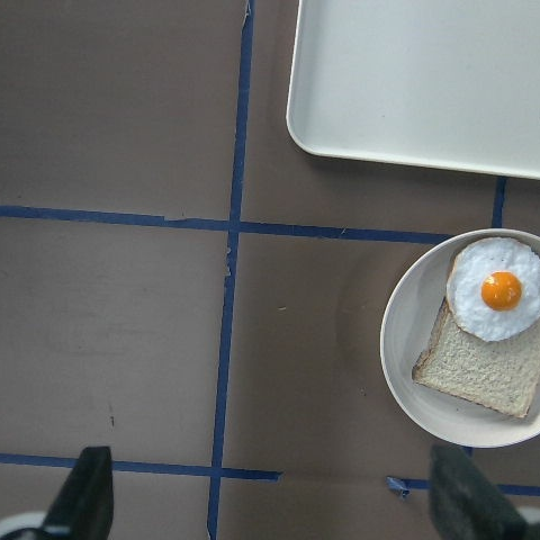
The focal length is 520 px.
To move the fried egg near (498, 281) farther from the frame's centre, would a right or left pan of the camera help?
left

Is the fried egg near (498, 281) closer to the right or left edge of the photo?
right

